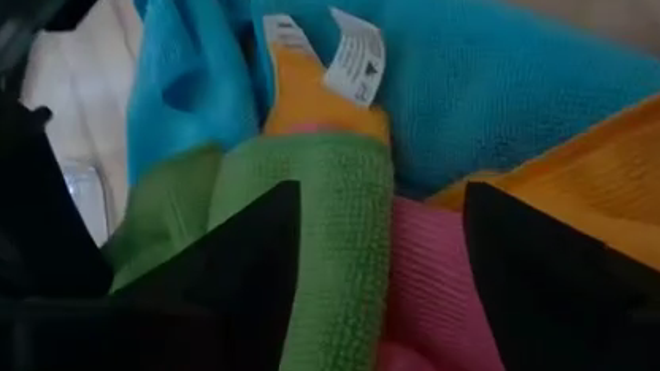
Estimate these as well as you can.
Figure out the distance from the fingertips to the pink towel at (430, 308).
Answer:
2.8 cm
